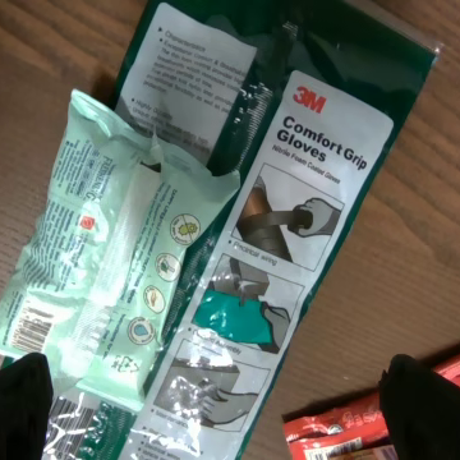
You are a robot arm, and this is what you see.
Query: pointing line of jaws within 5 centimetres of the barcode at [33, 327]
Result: nope
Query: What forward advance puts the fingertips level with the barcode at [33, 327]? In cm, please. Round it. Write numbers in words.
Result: seven centimetres
